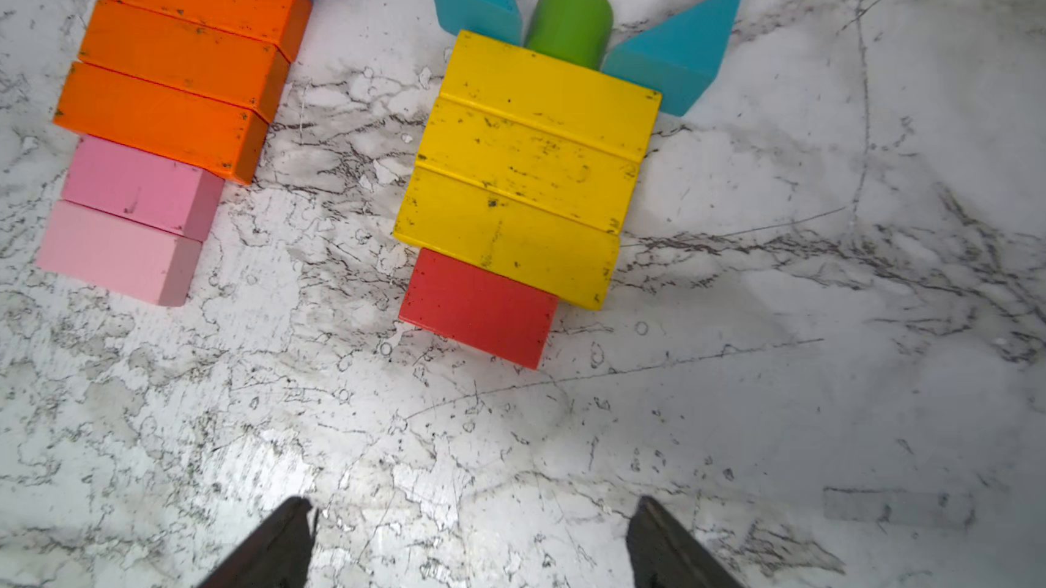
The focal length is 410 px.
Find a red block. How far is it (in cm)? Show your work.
Pixel: (476, 307)
Endpoints: (410, 283), (547, 333)
Size in pixels = sqrt((547 - 410)**2 + (333 - 283)**2) = 146 px
Actual size ~ 6.0 cm
Distance from the camera = focal length * actual size / size in pixels = 410 * 6.0 / 146 = 16.8 cm
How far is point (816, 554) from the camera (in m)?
0.17
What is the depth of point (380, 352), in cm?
18.7
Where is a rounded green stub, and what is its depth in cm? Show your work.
Pixel: (570, 27)
Endpoints: (535, 10), (610, 33)
Size in pixels = sqrt((610 - 535)**2 + (33 - 10)**2) = 78 px
Actual size ~ 3.5 cm
Distance from the camera = focal length * actual size / size in pixels = 410 * 3.5 / 78 = 18.4 cm
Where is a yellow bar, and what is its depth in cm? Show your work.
Pixel: (525, 244)
Endpoints: (403, 202), (610, 275)
Size in pixels = sqrt((610 - 403)**2 + (275 - 202)**2) = 219 px
Actual size ~ 9.1 cm
Distance from the camera = focal length * actual size / size in pixels = 410 * 9.1 / 219 = 17.0 cm
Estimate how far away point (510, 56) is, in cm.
18.0
